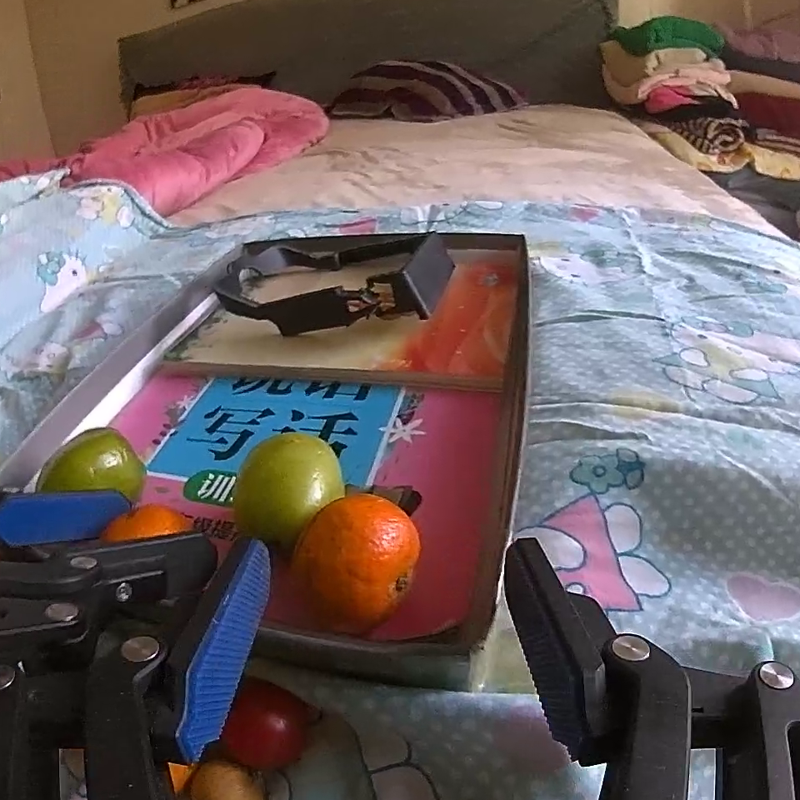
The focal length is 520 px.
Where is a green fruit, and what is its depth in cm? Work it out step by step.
Pixel: (287, 482)
Opposite edges: (240, 531), (325, 443)
Apparent size = sqrt((325 - 240)^2 + (531 - 443)^2) = 122 px
Real size: about 4.2 cm
Depth = focal length * real size / apparent size = 520 * 4.2 / 122 = 17.9 cm
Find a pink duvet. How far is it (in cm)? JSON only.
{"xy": [181, 154], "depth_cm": 72.2}
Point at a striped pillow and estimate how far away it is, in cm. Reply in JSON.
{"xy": [431, 90], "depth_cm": 130.5}
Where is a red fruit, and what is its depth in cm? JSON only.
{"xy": [268, 722], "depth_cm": 12.7}
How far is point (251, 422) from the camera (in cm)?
24.9
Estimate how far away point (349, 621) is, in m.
0.14
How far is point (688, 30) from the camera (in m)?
1.10
